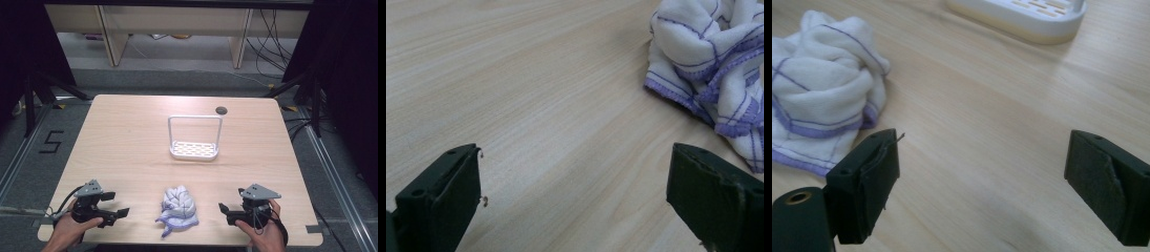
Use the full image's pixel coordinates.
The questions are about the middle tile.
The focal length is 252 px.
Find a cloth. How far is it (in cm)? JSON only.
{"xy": [717, 64], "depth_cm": 16.5}
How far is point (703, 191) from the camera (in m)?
0.075
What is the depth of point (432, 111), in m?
0.137
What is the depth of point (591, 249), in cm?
12.0
